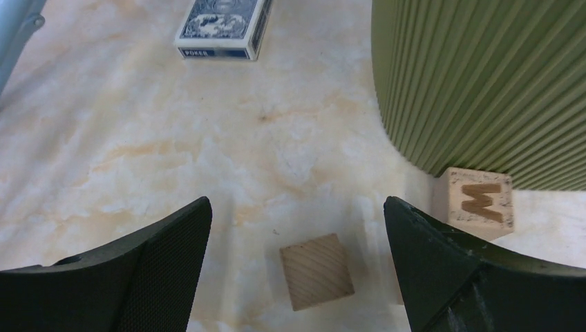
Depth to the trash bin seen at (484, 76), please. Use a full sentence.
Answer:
The trash bin seen at (484, 76) is at a depth of 10.2 centimeters.
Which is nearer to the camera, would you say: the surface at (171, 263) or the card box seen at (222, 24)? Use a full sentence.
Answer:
Out of the surface at (171, 263) and the card box seen at (222, 24), closest to the camera is the surface at (171, 263).
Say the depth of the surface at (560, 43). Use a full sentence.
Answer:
The photo places the surface at (560, 43) at a depth of 7.9 centimeters.
